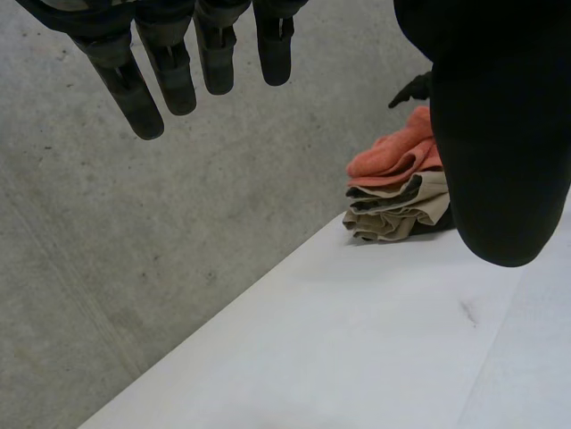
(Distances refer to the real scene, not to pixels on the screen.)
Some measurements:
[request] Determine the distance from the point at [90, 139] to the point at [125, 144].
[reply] Straight line: 6.0 centimetres.
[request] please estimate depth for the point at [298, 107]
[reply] I'd estimate 96.3 centimetres.
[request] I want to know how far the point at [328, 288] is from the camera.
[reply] It's roughly 57.7 centimetres from the lens.
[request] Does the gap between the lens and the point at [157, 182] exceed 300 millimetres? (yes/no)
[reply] yes
